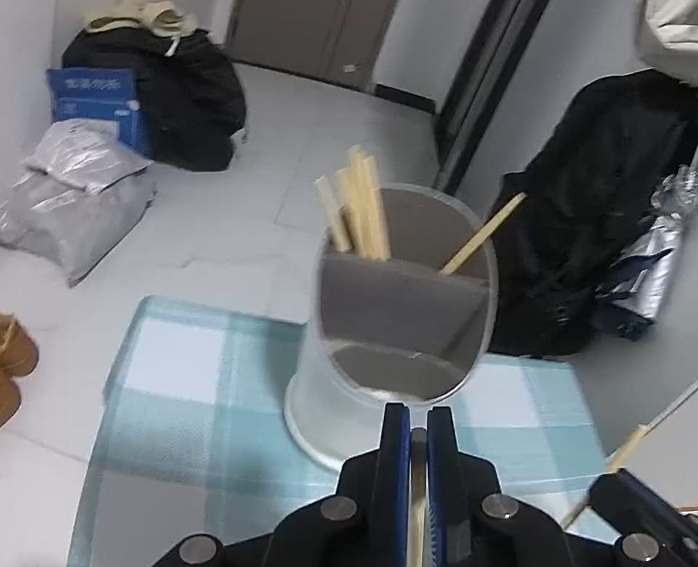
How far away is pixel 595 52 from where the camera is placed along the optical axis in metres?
0.728

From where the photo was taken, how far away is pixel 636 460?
466mm

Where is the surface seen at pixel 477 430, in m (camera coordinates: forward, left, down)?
(0.368, -0.111, 0.129)

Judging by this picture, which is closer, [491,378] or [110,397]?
[110,397]

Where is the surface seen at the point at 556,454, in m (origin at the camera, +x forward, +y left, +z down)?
(0.362, -0.189, 0.158)

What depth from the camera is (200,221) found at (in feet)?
3.815

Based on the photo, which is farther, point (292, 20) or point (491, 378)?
point (292, 20)

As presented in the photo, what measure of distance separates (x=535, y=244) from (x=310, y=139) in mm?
1352

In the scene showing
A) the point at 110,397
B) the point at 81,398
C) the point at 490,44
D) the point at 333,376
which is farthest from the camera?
the point at 490,44

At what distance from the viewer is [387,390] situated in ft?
0.840

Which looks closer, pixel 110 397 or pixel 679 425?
pixel 110 397

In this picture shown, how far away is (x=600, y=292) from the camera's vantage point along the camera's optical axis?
1.595 ft

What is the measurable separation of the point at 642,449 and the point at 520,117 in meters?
0.878

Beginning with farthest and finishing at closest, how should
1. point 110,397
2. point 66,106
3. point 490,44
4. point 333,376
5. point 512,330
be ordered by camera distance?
point 490,44
point 66,106
point 512,330
point 110,397
point 333,376

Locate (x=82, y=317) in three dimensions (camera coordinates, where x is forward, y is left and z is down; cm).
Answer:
(83.4, 56.9, 6.1)

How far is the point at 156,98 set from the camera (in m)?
1.044

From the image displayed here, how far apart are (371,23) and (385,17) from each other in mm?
84

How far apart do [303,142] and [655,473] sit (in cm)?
156.3

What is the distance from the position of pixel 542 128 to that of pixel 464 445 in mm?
831

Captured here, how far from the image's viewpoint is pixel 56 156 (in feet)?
3.098

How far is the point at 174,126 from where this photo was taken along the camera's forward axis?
3.698 ft

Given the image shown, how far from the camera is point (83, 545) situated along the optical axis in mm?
214

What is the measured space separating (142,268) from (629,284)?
0.975 m
